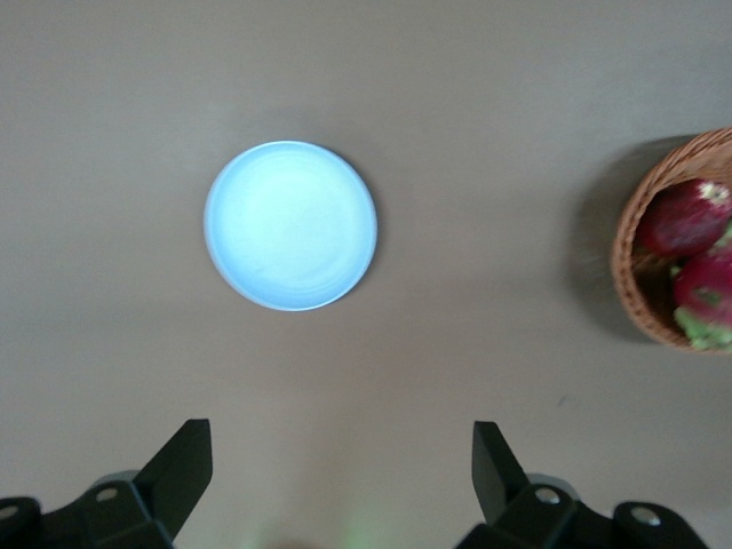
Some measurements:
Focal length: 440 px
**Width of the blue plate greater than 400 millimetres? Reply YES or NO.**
NO

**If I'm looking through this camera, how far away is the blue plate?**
532 millimetres

